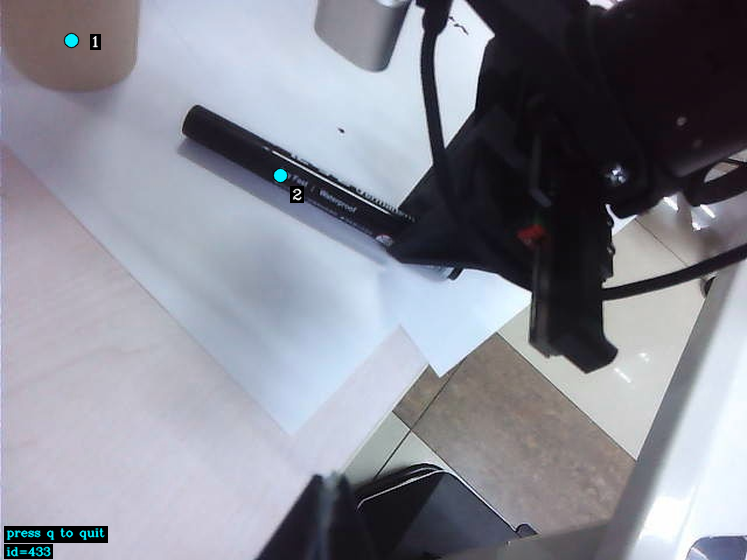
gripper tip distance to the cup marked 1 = 20 cm
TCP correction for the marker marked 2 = 4 cm left; 1 cm up
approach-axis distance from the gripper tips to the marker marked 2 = 16 cm
